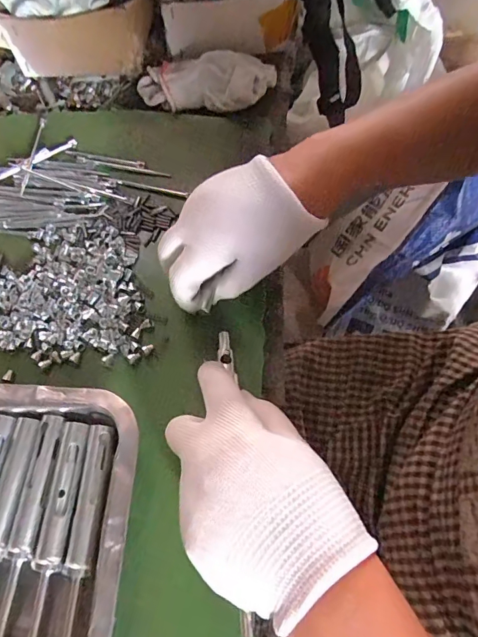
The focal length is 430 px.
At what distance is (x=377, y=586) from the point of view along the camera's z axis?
0.20 meters

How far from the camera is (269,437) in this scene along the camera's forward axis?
0.758 ft

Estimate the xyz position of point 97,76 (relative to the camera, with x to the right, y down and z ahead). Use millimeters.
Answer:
(-145, -247, 419)

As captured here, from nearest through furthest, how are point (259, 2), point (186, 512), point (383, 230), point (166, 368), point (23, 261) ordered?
point (186, 512) < point (166, 368) < point (23, 261) < point (259, 2) < point (383, 230)

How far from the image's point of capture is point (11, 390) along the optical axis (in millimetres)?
283

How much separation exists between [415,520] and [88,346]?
28.2 centimetres

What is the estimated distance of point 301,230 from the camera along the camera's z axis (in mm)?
278

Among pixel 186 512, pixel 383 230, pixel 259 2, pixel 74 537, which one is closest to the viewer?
pixel 186 512

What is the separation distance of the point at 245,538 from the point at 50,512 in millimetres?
136

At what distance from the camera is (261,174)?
266mm

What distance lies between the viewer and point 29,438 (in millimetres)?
280

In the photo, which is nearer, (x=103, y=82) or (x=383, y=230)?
(x=103, y=82)

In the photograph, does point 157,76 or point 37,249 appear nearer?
point 37,249

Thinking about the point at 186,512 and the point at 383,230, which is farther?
the point at 383,230

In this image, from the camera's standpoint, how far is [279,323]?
33.3cm

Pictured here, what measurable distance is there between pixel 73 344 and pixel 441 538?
30.4 centimetres

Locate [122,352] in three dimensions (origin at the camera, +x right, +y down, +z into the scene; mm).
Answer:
(-89, 25, 313)

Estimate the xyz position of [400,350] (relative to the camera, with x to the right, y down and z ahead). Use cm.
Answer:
(15.8, 3.2, 43.7)

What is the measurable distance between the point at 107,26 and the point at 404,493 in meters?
0.47

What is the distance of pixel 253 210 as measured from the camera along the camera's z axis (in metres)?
0.26

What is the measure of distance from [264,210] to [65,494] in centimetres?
22.0

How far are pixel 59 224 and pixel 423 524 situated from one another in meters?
0.38

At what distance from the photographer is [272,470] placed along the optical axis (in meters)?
0.21
